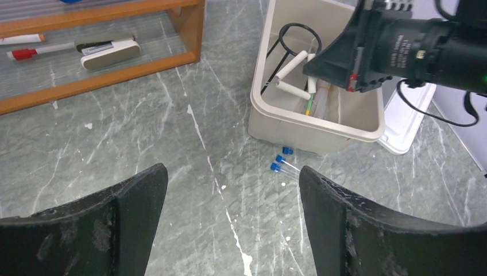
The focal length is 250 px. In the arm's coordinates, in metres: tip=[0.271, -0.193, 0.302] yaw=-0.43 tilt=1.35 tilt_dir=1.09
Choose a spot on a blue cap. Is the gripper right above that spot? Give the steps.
Blue cap: pixel (274, 167)
Going straight down, the gripper lands at: (200, 226)
Error right in the image ≈ 0.128 m
Error up in the image ≈ 0.109 m
Image right, in the arm's axes = (cos(yaw), sin(yaw)) = (cos(-0.43), sin(-0.43)) = (0.909, -0.417)
Image up, in the arm's axes = (-sin(yaw), cos(yaw)) = (0.417, 0.909)
Move = error right × image right + error up × image up = 0.128 × (0.909, -0.417) + 0.109 × (0.417, 0.909) = (0.162, 0.046) m
New position = tip + move = (0.271, -0.193) + (0.162, 0.046) = (0.433, -0.147) m
Distance to move = √(0.162² + 0.046²) = 0.168 m
Lined up (within 0.02 m)? 0.168 ≥ 0.02, so no
